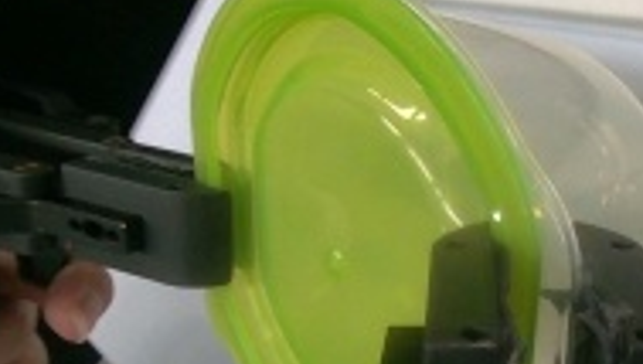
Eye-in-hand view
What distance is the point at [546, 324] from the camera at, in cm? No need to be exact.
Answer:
The depth is 10 cm.
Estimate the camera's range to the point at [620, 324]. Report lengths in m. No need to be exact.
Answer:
Depth: 0.08 m.
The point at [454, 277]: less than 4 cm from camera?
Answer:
no
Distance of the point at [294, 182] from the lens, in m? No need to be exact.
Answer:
It's 0.17 m away.
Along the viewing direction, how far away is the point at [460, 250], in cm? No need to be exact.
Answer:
Its depth is about 10 cm.
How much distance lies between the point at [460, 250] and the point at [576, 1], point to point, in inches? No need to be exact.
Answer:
The distance is about 8 in.
